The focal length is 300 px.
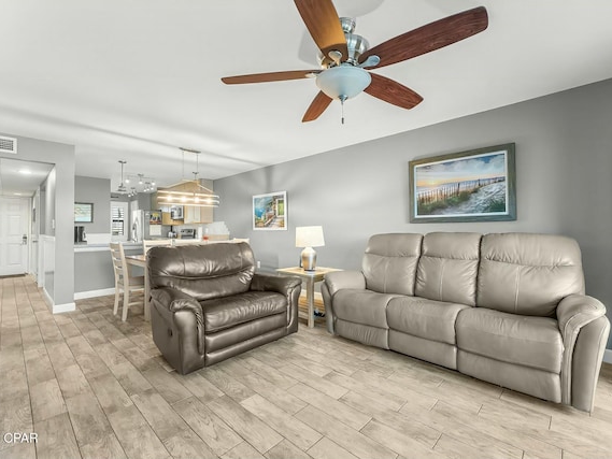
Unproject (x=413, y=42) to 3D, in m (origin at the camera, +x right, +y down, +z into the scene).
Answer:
(0.55, -0.95, 1.52)

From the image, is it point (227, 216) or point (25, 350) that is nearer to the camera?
point (25, 350)

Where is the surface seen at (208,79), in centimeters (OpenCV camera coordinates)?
(-81, -125, 245)

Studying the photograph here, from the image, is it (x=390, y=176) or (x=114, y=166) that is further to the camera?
(x=114, y=166)

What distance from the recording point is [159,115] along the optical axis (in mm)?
3191

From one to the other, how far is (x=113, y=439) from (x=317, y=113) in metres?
2.48

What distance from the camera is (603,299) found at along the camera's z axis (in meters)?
2.57

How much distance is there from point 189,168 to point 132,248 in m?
1.87

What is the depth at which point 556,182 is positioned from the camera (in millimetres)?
2795

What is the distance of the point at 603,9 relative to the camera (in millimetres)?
1717

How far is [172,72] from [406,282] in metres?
2.83

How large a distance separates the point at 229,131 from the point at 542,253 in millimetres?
3506

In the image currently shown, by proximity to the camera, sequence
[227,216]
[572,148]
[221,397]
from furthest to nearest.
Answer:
[227,216]
[572,148]
[221,397]

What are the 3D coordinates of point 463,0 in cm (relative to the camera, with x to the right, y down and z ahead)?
(87, -127, 165)

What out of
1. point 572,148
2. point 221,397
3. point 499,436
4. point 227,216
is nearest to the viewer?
point 499,436

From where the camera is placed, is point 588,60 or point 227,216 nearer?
point 588,60

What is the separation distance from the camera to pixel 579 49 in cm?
212

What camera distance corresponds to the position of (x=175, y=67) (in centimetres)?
227

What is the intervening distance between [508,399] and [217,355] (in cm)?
213

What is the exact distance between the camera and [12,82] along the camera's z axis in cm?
244

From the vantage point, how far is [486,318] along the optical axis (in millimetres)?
2175

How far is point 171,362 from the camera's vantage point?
2.40 m

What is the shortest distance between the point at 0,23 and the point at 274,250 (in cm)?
440
